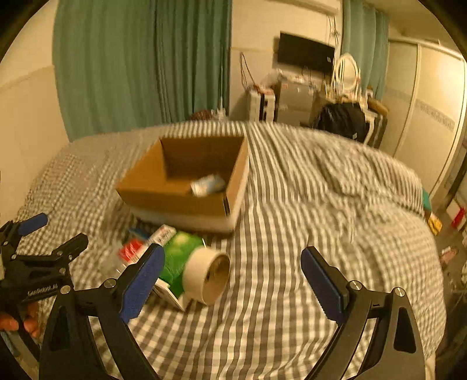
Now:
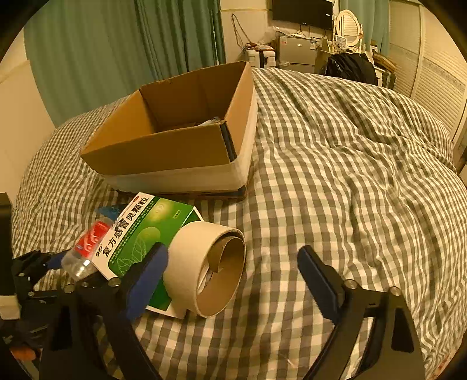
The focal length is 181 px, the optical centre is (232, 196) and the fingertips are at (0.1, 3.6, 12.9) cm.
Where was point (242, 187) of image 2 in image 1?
[231, 231]
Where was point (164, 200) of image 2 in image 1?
[183, 233]
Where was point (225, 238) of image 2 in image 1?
[219, 258]
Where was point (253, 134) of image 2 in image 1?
[243, 191]
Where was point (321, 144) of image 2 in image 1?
[294, 200]
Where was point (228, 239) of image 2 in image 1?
[221, 259]
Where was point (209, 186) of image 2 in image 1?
[209, 227]
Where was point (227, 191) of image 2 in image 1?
[221, 232]
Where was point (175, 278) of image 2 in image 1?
[189, 279]
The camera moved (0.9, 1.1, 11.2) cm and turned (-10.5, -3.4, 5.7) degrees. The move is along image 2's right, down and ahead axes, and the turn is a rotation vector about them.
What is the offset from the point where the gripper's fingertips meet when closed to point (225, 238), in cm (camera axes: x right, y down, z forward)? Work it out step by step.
In image 1: (219, 258)
Lens distortion: too large to triangulate
Estimated depth ≈ 13.3 cm
Right of the camera = (x − centre x) × depth / focal length = (225 − 232) × 13.3 / 181 = -0.5 cm
Down from the camera = (y − centre y) × depth / focal length = (238 − 196) × 13.3 / 181 = 3.1 cm
Offset = (right, down, depth) − fingertips = (-0.5, 3.1, 13.3) − (0.1, 3.6, 12.9) = (-0.6, -0.5, 0.4) cm
Between the fingers? yes
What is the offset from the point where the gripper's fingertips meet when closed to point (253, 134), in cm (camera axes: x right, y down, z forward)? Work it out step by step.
In image 1: (243, 191)
Lens distortion: too large to triangulate
Estimated depth ≈ 23.9 cm
Right of the camera ≈ 2.9 cm
Down from the camera ≈ -8.6 cm
Offset = (right, down, depth) − fingertips = (2.9, -8.6, 23.9) − (0.1, 3.6, 12.9) = (2.8, -12.2, 11.0) cm
Between the fingers? no
